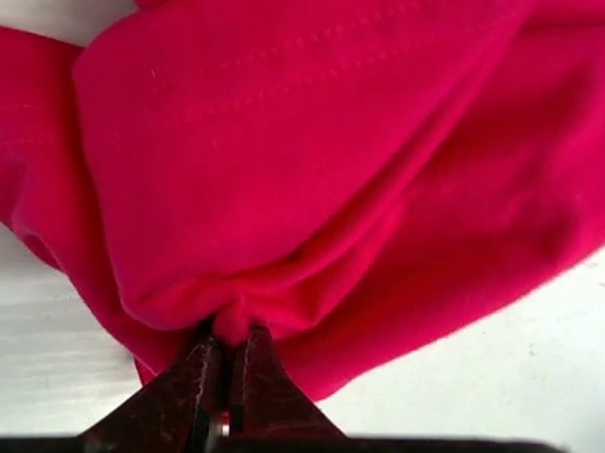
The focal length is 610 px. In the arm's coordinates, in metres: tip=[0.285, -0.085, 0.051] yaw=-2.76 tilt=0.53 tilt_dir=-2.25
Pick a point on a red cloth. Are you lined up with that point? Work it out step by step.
Red cloth: at (373, 110)
Going straight down, the gripper lands at: (183, 263)
Offset right in the picture ~ 0.041 m
Offset up in the picture ~ 0.047 m
Picture right, in the arm's axes = (cos(yaw), sin(yaw)) = (cos(-2.76), sin(-2.76)) = (-0.928, -0.372)
Picture up, in the arm's axes = (-sin(yaw), cos(yaw)) = (0.372, -0.928)
Move = offset right * picture right + offset up * picture up = 0.041 * (-0.928, -0.372) + 0.047 * (0.372, -0.928) = (-0.021, -0.059) m
Goal = tip + move = (0.285, -0.085) + (-0.021, -0.059) = (0.264, -0.144) m
Distance to move = sqrt((-0.021)**2 + (-0.059)**2) = 0.063 m
Lined up (within 0.02 m)? 0.063 >= 0.02, so no
